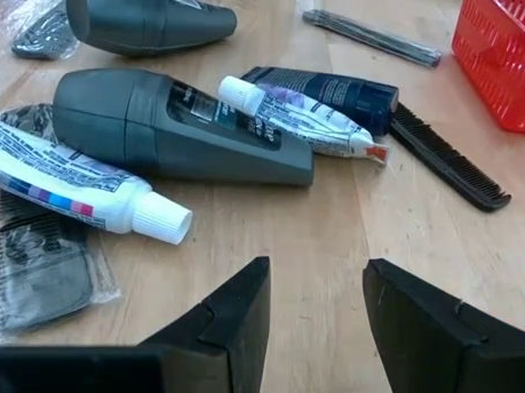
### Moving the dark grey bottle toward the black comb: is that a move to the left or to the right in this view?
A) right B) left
A

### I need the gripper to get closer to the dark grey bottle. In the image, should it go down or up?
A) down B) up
B

